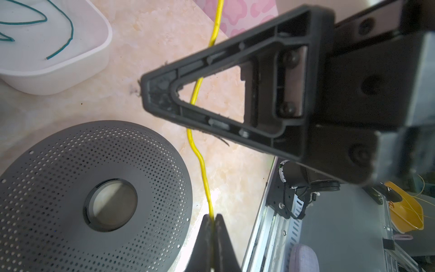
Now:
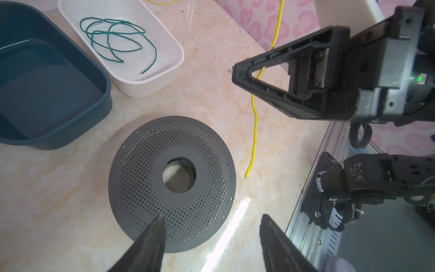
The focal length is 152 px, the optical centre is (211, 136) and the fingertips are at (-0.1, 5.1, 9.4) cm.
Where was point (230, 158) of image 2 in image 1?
[183, 167]
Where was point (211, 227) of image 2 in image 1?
[162, 265]
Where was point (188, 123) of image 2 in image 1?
[122, 129]
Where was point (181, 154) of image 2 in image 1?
[113, 176]
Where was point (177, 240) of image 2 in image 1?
out of view
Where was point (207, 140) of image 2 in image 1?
[152, 149]
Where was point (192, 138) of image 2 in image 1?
[128, 149]
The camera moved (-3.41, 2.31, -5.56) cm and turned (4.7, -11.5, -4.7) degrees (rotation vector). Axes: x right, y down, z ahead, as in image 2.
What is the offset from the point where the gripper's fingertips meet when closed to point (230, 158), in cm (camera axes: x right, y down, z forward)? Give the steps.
In image 1: (183, 167)
Lens distortion: small
Without the rotation = (183, 167) rotated by (-4.7, 11.5, 4.7) degrees = (211, 178)
Disparity in y = 178 - 158 = 20 px
Pixels from centre = 178 - 136 = 42 px
Depth = (focal length * move down - pixels from centre * move ahead) / disparity = (152 * 2.31 - 42 * (-5.56)) / 20 = (351.12 - (-233.52)) / 20 = 584.64 / 20 = 29.2 cm
Right of the camera: about 3.5 cm
Down from the camera: about 4.0 cm
From the fingertips = (right, down, depth) - fingertips = (3.5, 4.0, 29.2) - (-0.1, 5.1, 9.4) = (3.6, -1.1, 19.8) cm
Is that point where the fingertips would close? no
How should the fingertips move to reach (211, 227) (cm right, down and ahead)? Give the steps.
In image 1: (162, 265)
Lens distortion: small
Without the rotation = (162, 265) rotated by (-4.7, 11.5, 4.7) degrees = (181, 277)
Disparity in y = 277 - 227 = 50 px
Pixels from centre = 277 - 136 = 141 px
Depth = (focal length * move down - pixels from centre * move ahead) / disparity = (152 * 2.31 - 141 * (-5.56)) / 50 = (351.12 - (-783.96)) / 50 = 1135.08 / 50 = 22.7 cm
Right of the camera: about 0.0 cm
Down from the camera: about 12.8 cm
From the fingertips = (right, down, depth) - fingertips = (0.0, 12.8, 22.7) - (-0.1, 5.1, 9.4) = (0.1, 7.7, 13.3) cm
Is that point where the fingertips would close? no
